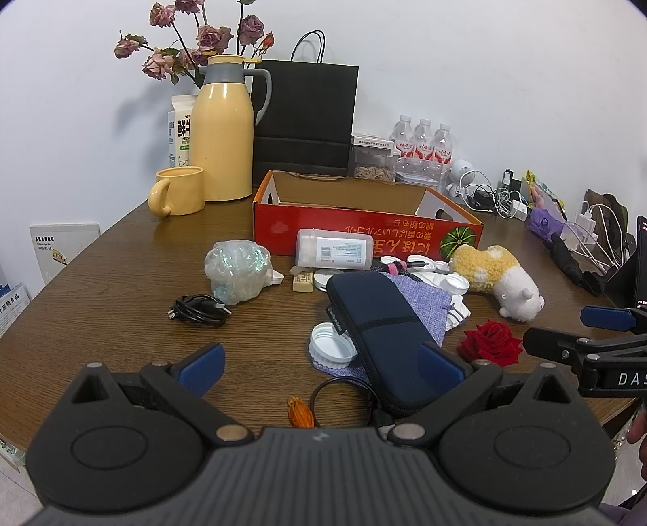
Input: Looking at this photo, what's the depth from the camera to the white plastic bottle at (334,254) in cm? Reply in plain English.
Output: 32.7 cm, roughly.
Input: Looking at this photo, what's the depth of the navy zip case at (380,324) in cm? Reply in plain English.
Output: 22.6 cm, roughly.
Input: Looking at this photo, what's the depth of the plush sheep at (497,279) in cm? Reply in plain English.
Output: 33.2 cm, roughly.
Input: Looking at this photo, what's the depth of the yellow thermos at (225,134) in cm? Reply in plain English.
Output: 52.8 cm, roughly.
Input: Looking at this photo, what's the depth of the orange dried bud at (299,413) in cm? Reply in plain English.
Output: 18.2 cm, roughly.
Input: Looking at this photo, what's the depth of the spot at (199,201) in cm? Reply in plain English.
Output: 52.7 cm, roughly.
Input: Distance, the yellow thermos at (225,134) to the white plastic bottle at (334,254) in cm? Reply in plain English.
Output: Around 37.9 cm, point to point.
